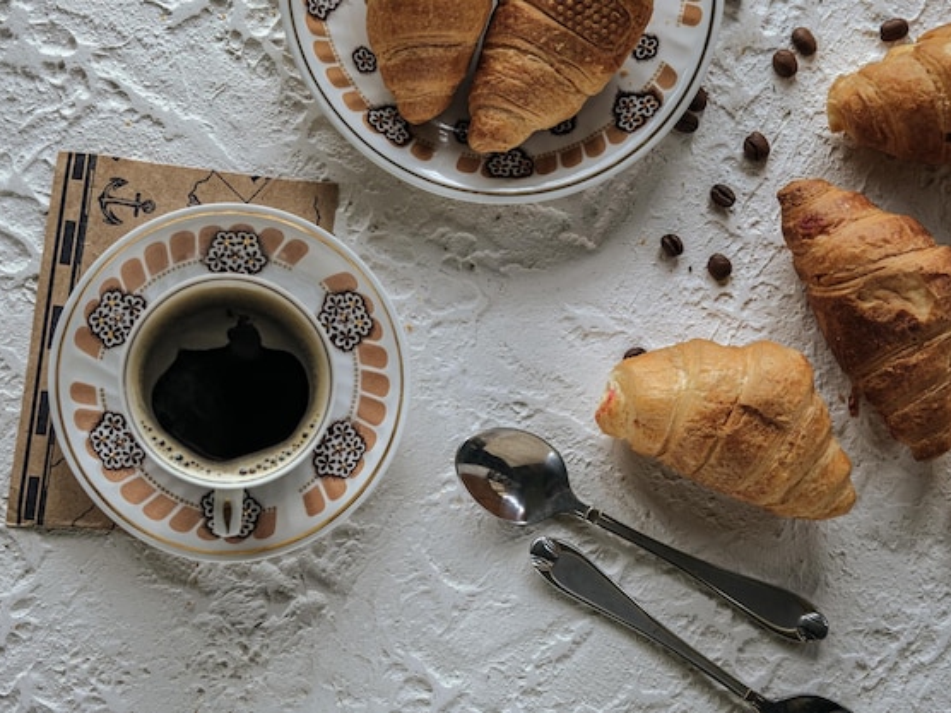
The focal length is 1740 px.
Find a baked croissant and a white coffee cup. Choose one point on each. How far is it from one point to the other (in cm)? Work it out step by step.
Baked croissant: pixel (732, 424), depth ≈ 60.9 cm
White coffee cup: pixel (226, 387), depth ≈ 58.3 cm
Offset in the image plane ≈ 17.5 cm
Depth offset = 60.9 − 58.3 = 2.6 cm
Straight-line distance = √(offset in the image plane² + depth offset²) = √(17.5² + 2.6²) = 17.7 cm
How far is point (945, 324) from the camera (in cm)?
62.2
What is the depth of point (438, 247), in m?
0.638
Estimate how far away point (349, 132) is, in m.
0.615
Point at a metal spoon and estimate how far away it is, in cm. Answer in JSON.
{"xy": [548, 493], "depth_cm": 63.0}
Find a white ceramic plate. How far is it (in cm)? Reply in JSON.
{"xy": [281, 269], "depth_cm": 59.2}
